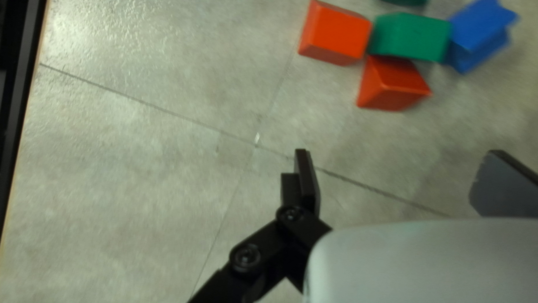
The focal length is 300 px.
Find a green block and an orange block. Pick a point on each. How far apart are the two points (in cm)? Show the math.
Green block: at (410, 36), depth ≈ 20.4 cm
Orange block: at (395, 87), depth ≈ 21.3 cm
Difference across the image ≈ 3.4 cm
Depth difference = 21.3 - 20.4 = 0.9 cm
Straight-line distance = sqrt(difference across the image^2 + depth difference^2) = sqrt(3.4^2 + 0.9^2) = 3.5 cm
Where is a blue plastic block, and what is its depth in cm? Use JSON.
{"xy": [480, 22], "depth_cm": 21.0}
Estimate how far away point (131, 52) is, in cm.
22.1
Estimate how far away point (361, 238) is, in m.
0.08
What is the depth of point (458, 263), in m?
0.07
